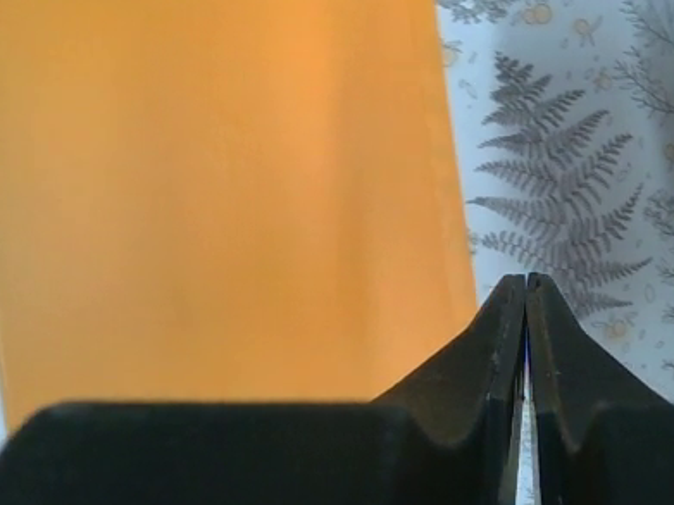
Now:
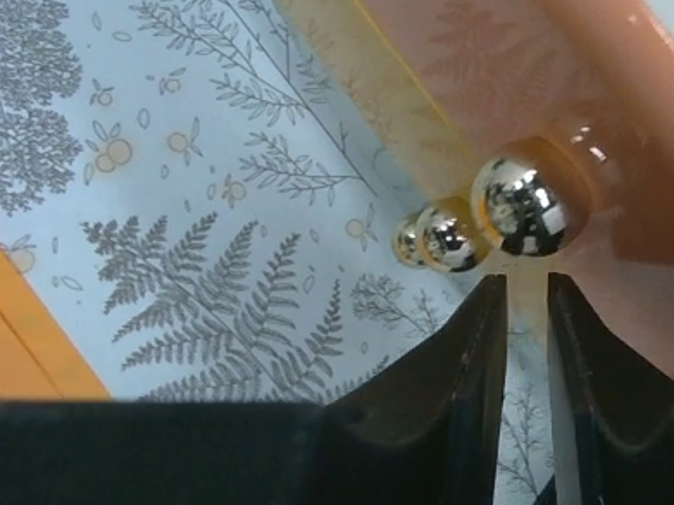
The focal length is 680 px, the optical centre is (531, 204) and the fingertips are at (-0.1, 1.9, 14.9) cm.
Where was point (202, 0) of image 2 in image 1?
out of view
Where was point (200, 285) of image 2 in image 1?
[552, 137]
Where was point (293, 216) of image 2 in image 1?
[633, 120]
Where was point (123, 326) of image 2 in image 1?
[490, 139]
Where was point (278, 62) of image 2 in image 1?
[670, 5]
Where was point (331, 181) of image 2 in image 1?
[669, 109]
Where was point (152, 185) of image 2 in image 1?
[553, 48]
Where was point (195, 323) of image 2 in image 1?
[537, 163]
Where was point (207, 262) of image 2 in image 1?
[563, 123]
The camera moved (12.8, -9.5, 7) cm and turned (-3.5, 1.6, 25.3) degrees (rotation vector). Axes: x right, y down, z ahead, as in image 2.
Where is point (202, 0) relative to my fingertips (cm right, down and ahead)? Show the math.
Same point in image 1: out of view, so can't triangulate
Estimated depth ≈ 31.4 cm
Right of the camera ≈ -15.4 cm
Down from the camera ≈ -9.5 cm
From the fingertips = (right, down, depth) − fingertips = (-15.4, -9.5, 31.4) − (-0.1, 1.9, 14.9) = (-15.3, -11.4, 16.5) cm
If I closed now, would that point be between the fingertips? no
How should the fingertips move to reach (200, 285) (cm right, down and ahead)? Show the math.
Same point in image 1: (552, 137)
Lens distortion: small
Without the rotation = (552, 137) rotated by (3.5, -1.6, -25.3) degrees = (494, 98)
Shift in x = 494 − 200 = 294 px
Pixels from centre = 494 − 531 = -37 px
Depth = (focal length × move right − pixels from centre × move ahead) ÷ shift = (680 × 12.8 − (-37) × 7) ÷ 294 = (8704 − (-259)) ÷ 294 = 8963 ÷ 294 = 30.5 cm
Right of the camera ≈ -15.0 cm
Down from the camera ≈ 3.7 cm
From the fingertips = (right, down, depth) − fingertips = (-15.0, 3.7, 30.5) − (-0.1, 1.9, 14.9) = (-14.9, 1.8, 15.6) cm
If I closed now, would that point be between the fingertips? no
